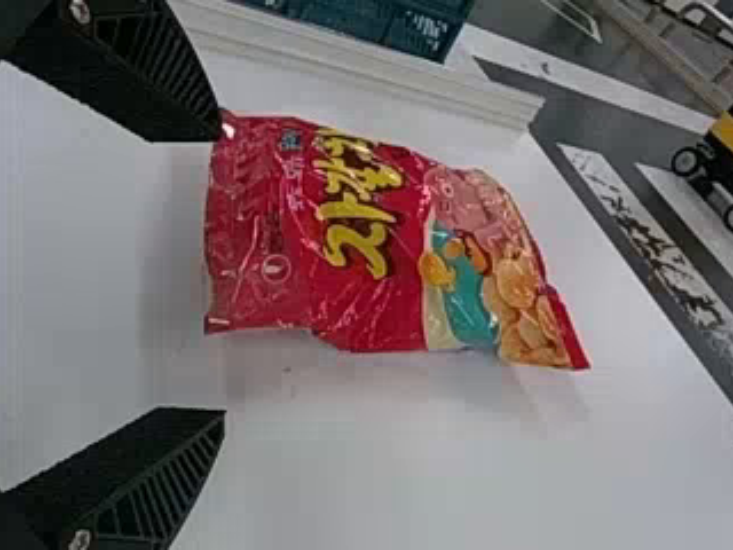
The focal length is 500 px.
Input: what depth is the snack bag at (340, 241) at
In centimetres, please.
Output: around 25.6 centimeters
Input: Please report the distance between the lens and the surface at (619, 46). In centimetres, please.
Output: around 544.2 centimeters
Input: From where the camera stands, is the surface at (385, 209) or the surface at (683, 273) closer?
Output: the surface at (385, 209)
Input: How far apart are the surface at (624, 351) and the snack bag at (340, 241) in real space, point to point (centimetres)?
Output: around 28.0 centimeters
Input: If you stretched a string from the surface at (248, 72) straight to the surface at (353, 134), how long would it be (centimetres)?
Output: around 10.8 centimeters
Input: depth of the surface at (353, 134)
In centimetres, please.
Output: around 45.4 centimeters
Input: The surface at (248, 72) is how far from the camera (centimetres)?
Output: around 45.3 centimeters
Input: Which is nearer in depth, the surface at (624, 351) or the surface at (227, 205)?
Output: the surface at (227, 205)
